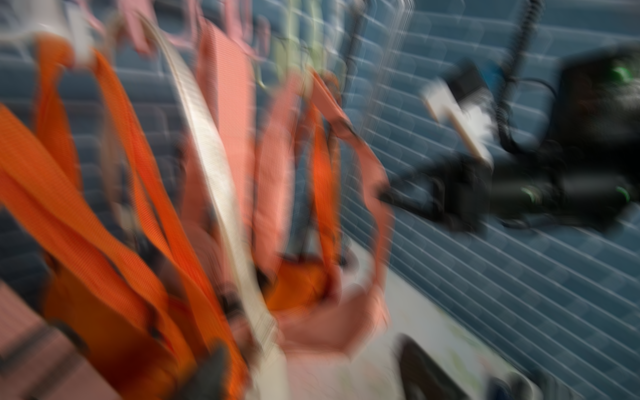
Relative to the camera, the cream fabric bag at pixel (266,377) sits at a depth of 237 millimetres.
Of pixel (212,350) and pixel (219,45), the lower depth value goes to pixel (212,350).
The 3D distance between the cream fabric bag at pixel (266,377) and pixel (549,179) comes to 317 millimetres.
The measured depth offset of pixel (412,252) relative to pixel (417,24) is 175 millimetres.
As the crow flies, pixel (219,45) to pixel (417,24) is 618 millimetres.
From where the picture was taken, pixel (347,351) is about 360 millimetres away.
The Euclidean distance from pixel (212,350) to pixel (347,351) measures 332 millimetres.
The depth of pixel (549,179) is 190 millimetres.
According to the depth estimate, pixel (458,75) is 196 millimetres from the camera.
